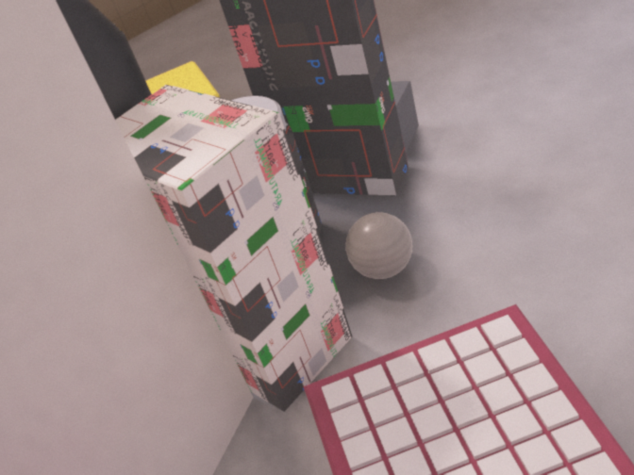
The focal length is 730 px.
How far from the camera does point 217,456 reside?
0.398 metres

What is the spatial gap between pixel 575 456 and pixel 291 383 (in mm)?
155

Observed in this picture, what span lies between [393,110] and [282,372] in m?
0.218

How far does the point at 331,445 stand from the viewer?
374 millimetres

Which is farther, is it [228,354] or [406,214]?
[406,214]

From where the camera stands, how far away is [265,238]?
14.20 inches

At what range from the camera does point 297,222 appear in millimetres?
375

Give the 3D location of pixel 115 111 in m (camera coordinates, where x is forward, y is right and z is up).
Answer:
(0.386, -0.107, 0.067)

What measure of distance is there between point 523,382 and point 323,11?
25.1 centimetres

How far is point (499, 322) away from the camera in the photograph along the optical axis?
0.403 m

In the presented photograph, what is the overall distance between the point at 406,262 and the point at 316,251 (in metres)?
0.087

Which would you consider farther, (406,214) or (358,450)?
(406,214)

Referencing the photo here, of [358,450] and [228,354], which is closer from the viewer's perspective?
[358,450]

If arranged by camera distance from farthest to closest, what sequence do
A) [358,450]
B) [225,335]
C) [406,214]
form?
[406,214], [225,335], [358,450]

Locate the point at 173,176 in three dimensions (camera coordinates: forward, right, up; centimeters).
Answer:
(32.2, -6.4, 2.7)

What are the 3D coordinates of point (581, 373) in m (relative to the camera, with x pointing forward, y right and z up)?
(0.385, 0.140, -0.072)

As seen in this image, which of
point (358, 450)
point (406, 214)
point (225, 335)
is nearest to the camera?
point (358, 450)

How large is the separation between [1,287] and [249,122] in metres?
0.135

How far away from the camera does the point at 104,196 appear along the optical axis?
11.97 inches

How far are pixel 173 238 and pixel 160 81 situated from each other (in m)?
0.389

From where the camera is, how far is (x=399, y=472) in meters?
0.349

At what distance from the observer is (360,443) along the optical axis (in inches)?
14.44

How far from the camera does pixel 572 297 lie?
1.396 ft
